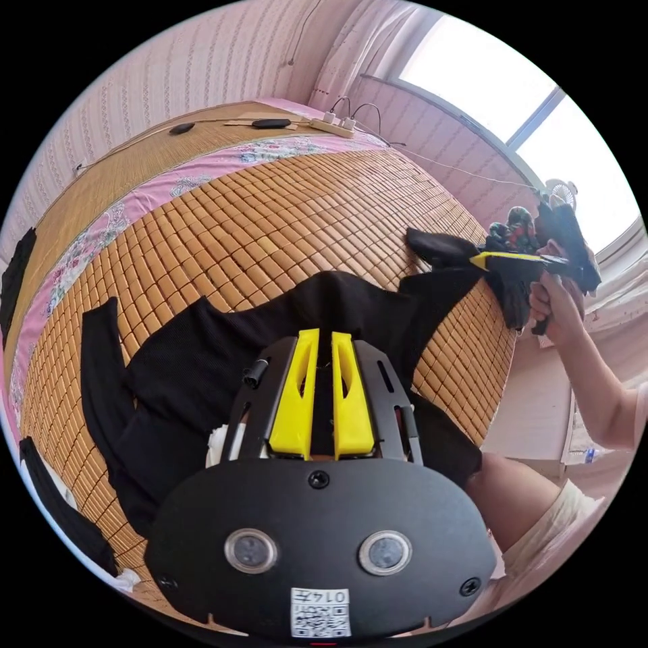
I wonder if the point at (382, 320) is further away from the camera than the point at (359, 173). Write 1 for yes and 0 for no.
0
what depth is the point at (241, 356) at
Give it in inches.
About 8.6 inches from the camera.
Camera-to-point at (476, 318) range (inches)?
14.8 inches or so.
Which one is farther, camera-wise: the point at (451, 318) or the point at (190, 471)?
the point at (451, 318)
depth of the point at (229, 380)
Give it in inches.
I'd say 8.2 inches.
